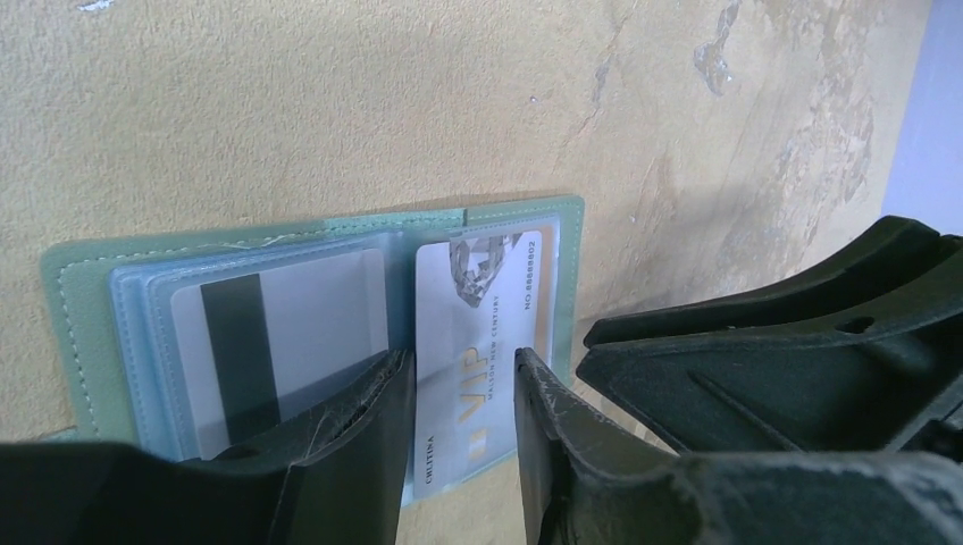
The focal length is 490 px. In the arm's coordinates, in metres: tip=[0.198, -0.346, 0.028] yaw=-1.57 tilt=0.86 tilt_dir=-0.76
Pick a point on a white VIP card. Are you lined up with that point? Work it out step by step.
White VIP card: pixel (483, 296)
Where the gripper would land if lowered straight down: (440, 347)
Offset right in the picture: about 0.017 m
Offset up in the picture: about 0.014 m
Picture right, in the arm's axes = (cos(yaw), sin(yaw)) = (cos(-1.57), sin(-1.57)) = (0.001, -1.000)
Picture up, in the arm's axes = (-sin(yaw), cos(yaw)) = (1.000, 0.001)
Move = offset right * picture right + offset up * picture up = 0.017 * (0.001, -1.000) + 0.014 * (1.000, 0.001) = (0.014, -0.017) m
New position = tip + move = (0.198, -0.346) + (0.014, -0.017) = (0.212, -0.363) m
Distance to move = sqrt(0.014^2 + (-0.017)^2) = 0.022 m
Lined up (within 0.02 m)? 0.022 >= 0.02, so no
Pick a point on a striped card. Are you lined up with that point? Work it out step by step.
Striped card: pixel (239, 341)
Where the gripper would land if lowered straight down: (440, 347)
Offset right in the picture: about -0.057 m
Offset up in the picture: about 0.014 m
Picture right, in the arm's axes = (cos(yaw), sin(yaw)) = (cos(-1.57), sin(-1.57)) = (0.001, -1.000)
Picture up, in the arm's axes = (-sin(yaw), cos(yaw)) = (1.000, 0.001)
Move = offset right * picture right + offset up * picture up = -0.057 * (0.001, -1.000) + 0.014 * (1.000, 0.001) = (0.014, 0.057) m
New position = tip + move = (0.198, -0.346) + (0.014, 0.057) = (0.212, -0.289) m
Distance to move = sqrt(0.014^2 + 0.057^2) = 0.059 m
Lined up (within 0.02 m)? 0.059 >= 0.02, so no
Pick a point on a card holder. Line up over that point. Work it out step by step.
Card holder: pixel (81, 307)
Where the gripper would land if lowered straight down: (440, 347)
Offset right in the picture: about -0.086 m
Offset up in the picture: about 0.029 m
Picture right, in the arm's axes = (cos(yaw), sin(yaw)) = (cos(-1.57), sin(-1.57)) = (0.001, -1.000)
Picture up, in the arm's axes = (-sin(yaw), cos(yaw)) = (1.000, 0.001)
Move = offset right * picture right + offset up * picture up = -0.086 * (0.001, -1.000) + 0.029 * (1.000, 0.001) = (0.029, 0.086) m
New position = tip + move = (0.198, -0.346) + (0.029, 0.086) = (0.227, -0.260) m
Distance to move = sqrt(0.029^2 + 0.086^2) = 0.091 m
Lined up already (within 0.02 m)? 0.091 >= 0.02, so no
